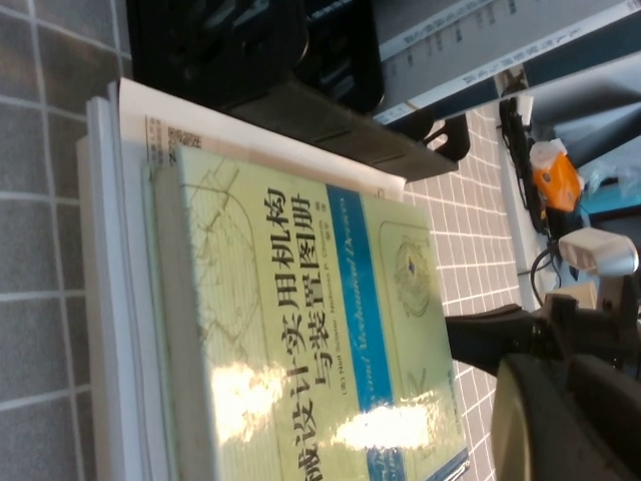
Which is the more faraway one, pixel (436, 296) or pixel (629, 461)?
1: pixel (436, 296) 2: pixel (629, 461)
1
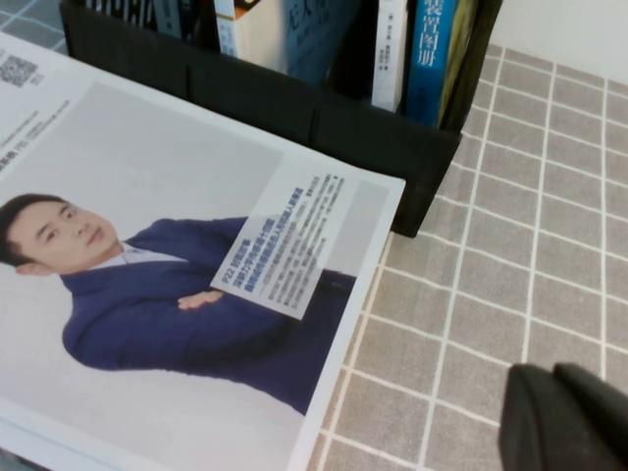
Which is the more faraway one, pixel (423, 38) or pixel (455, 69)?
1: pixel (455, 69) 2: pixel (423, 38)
1
